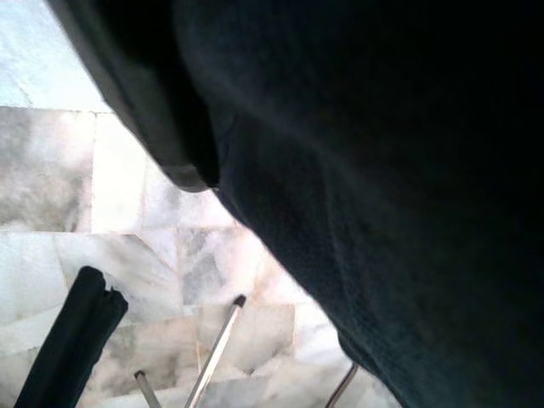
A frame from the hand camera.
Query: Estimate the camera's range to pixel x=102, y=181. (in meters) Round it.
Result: Its depth is about 0.78 meters.
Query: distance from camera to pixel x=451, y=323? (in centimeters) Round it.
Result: It's about 7 centimeters away.
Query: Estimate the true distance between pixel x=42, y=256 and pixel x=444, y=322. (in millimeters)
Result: I get 1012 millimeters.
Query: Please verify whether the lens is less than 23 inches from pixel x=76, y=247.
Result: No.
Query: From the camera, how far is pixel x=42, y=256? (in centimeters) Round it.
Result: Roughly 86 centimeters.
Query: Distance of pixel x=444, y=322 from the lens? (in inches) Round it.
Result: It's 3 inches away.
